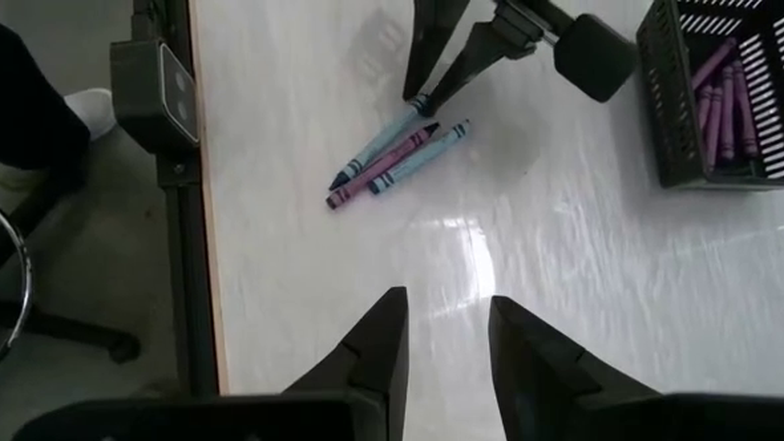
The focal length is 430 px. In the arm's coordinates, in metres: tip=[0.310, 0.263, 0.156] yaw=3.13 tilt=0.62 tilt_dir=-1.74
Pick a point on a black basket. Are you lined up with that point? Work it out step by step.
Black basket: pixel (776, 55)
Where the gripper would land, going straight down: (397, 336)
Error right in the picture ≈ 0.275 m
Error up in the picture ≈ 0.202 m
Picture right, in the arm's axes = (cos(yaw), sin(yaw)) = (cos(3.13), sin(3.13)) = (-1.000, 0.012)
Picture up, in the arm's axes = (-sin(yaw), cos(yaw)) = (-0.012, -1.000)
Move = error right × picture right + error up × picture up = 0.275 × (-1.000, 0.012) + 0.202 × (-0.012, -1.000) = (-0.277, -0.199) m
Goal = tip + move = (0.310, 0.263) + (-0.277, -0.199) = (0.033, 0.064) m
Distance to move = √((-0.277)² + (-0.199)²) = 0.341 m
Lined up (within 0.02 m)? 0.341 ≥ 0.02, so no
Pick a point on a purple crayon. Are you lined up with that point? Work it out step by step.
Purple crayon: pixel (340, 197)
Where the gripper would land, going straight down: (397, 336)
Error right in the picture ≈ -0.037 m
Error up in the picture ≈ 0.084 m
Picture right, in the arm's axes = (cos(yaw), sin(yaw)) = (cos(3.13), sin(3.13)) = (-1.000, 0.012)
Picture up, in the arm's axes = (-sin(yaw), cos(yaw)) = (-0.012, -1.000)
Move = error right × picture right + error up × picture up = -0.037 × (-1.000, 0.012) + 0.084 × (-0.012, -1.000) = (0.036, -0.084) m
Goal = tip + move = (0.310, 0.263) + (0.036, -0.084) = (0.346, 0.179) m
Distance to move = √(0.036² + (-0.084)²) = 0.091 m
Lined up (within 0.02 m)? 0.091 ≥ 0.02, so no
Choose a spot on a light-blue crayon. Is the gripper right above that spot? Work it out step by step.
Light-blue crayon: pixel (425, 154)
Where the gripper would land, going straight down: (397, 336)
Error right in the picture ≈ 0.017 m
Error up in the picture ≈ 0.115 m
Picture right, in the arm's axes = (cos(yaw), sin(yaw)) = (cos(3.13), sin(3.13)) = (-1.000, 0.012)
Picture up, in the arm's axes = (-sin(yaw), cos(yaw)) = (-0.012, -1.000)
Move = error right × picture right + error up × picture up = 0.017 × (-1.000, 0.012) + 0.115 × (-0.012, -1.000) = (-0.018, -0.115) m
Goal = tip + move = (0.310, 0.263) + (-0.018, -0.115) = (0.292, 0.148) m
Distance to move = √((-0.018)² + (-0.115)²) = 0.116 m
Lined up (within 0.02 m)? 0.116 ≥ 0.02, so no
